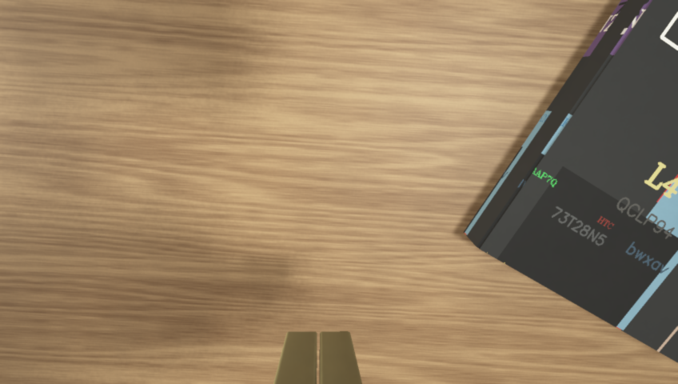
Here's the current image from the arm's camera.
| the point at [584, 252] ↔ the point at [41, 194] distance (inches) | 8.0 |
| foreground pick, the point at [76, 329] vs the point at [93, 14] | point at [93, 14] |
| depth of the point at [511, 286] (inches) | 7.1 |
